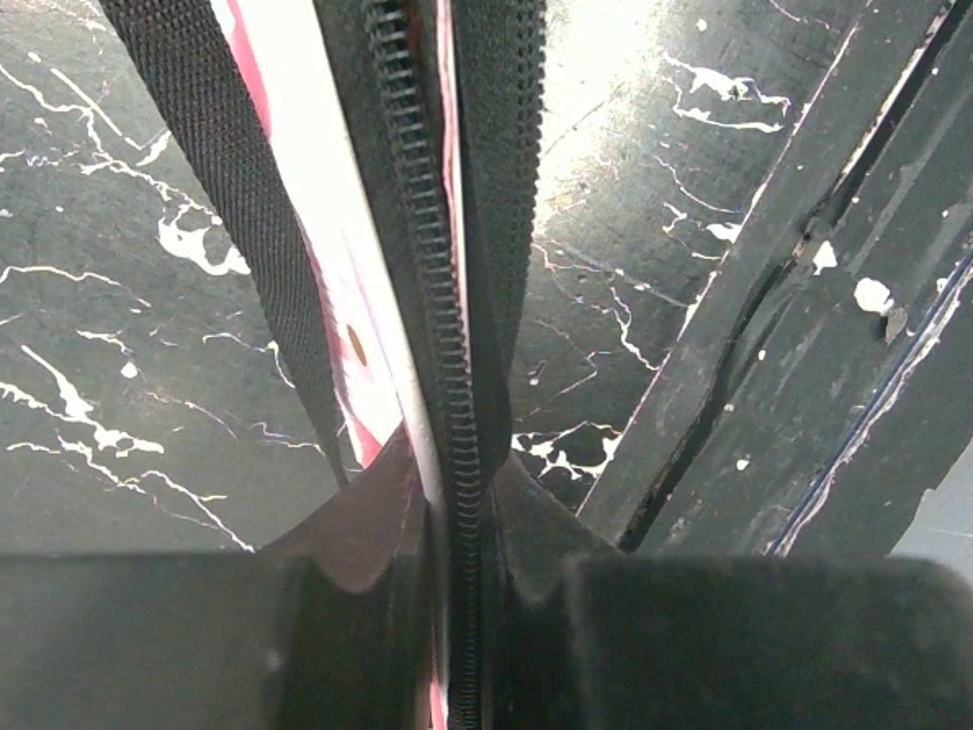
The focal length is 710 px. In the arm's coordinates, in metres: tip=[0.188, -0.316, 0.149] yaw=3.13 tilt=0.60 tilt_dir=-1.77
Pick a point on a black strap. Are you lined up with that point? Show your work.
Black strap: pixel (190, 46)
Going straight down, the gripper lands at: (418, 291)
Error right in the picture ≈ -0.046 m
Error up in the picture ≈ 0.074 m
Picture right, in the arm's axes = (cos(yaw), sin(yaw)) = (cos(3.13), sin(3.13)) = (-1.000, 0.012)
Picture up, in the arm's axes = (-sin(yaw), cos(yaw)) = (-0.012, -1.000)
Move = error right · picture right + error up · picture up = -0.046 · (-1.000, 0.012) + 0.074 · (-0.012, -1.000) = (0.045, -0.075) m
New position = tip + move = (0.188, -0.316) + (0.045, -0.075) = (0.233, -0.391) m
Distance to move = √(0.045² + (-0.075)²) = 0.087 m
Lined up (within 0.02 m)? 0.087 ≥ 0.02, so no
